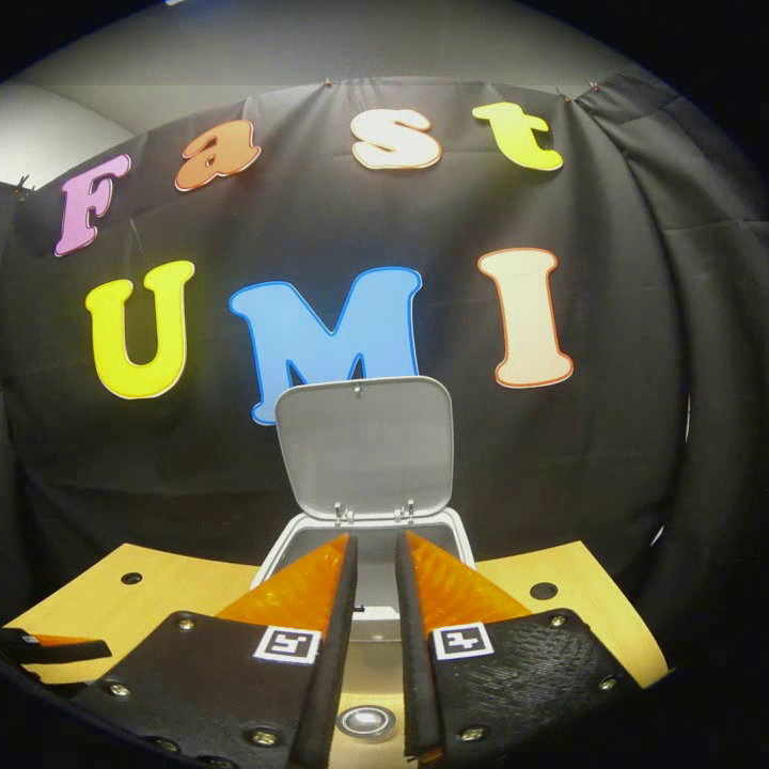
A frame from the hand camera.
[request] What distance separates the lid from the camera?
A) 14 in B) 54 in C) 22 in D) 35 in
[reply] A
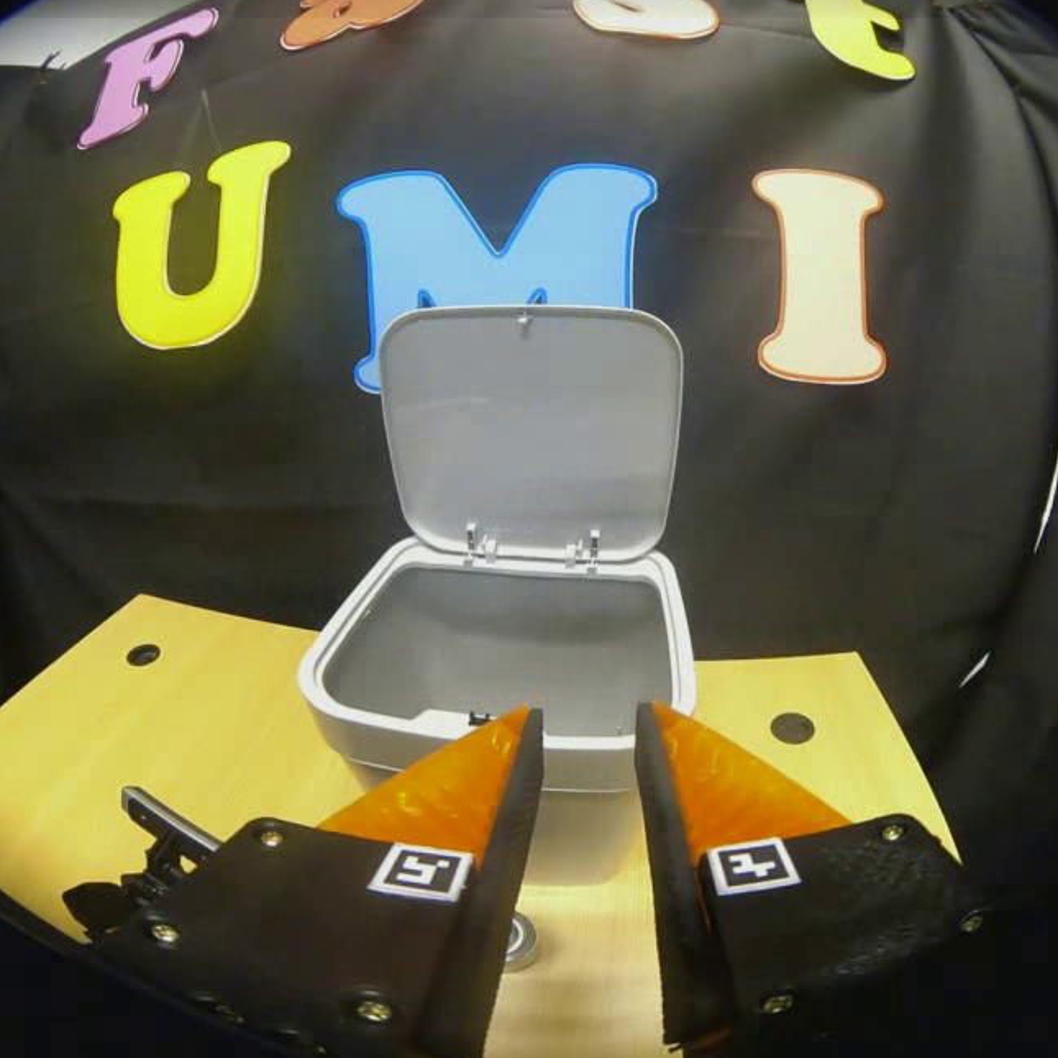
[request] What distance separates the lid seen at [532, 389] from the camera?
A) 13 in B) 23 in
[reply] A
